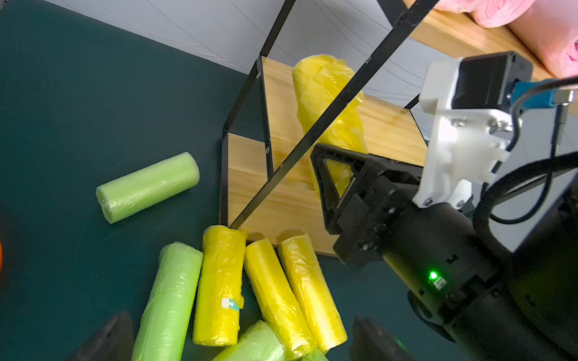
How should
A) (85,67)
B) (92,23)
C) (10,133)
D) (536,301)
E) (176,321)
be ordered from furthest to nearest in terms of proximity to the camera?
(92,23) > (85,67) > (10,133) > (176,321) > (536,301)

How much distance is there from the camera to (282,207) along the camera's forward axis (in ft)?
1.612

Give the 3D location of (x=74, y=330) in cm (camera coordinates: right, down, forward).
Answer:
(-23.1, 15.2, 27.2)

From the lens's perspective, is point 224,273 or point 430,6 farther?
point 224,273

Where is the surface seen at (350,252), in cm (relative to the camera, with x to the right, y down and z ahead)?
(3.8, 4.3, 19.0)

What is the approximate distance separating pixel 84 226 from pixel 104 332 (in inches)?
12.75

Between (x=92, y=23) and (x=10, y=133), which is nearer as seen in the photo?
(x=10, y=133)

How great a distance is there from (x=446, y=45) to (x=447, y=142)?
0.074m

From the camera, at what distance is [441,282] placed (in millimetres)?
168

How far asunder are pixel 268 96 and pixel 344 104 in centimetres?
15.3

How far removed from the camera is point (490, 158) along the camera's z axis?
158 millimetres

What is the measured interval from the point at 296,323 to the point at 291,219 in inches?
6.61

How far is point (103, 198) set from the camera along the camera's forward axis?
316 millimetres

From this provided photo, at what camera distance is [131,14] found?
0.536 meters

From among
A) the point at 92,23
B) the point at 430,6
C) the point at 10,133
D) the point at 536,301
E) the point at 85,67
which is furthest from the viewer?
the point at 92,23

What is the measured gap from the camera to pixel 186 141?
470 millimetres

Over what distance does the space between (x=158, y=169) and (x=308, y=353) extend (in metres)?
0.292

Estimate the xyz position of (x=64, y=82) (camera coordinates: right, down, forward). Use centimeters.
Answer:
(-36.8, -15.0, 40.6)

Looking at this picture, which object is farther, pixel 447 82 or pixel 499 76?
pixel 447 82

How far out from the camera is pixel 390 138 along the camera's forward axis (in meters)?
0.444

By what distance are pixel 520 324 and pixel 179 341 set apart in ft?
0.929

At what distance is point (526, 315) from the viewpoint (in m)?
0.150

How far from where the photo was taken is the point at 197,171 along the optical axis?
0.406 meters
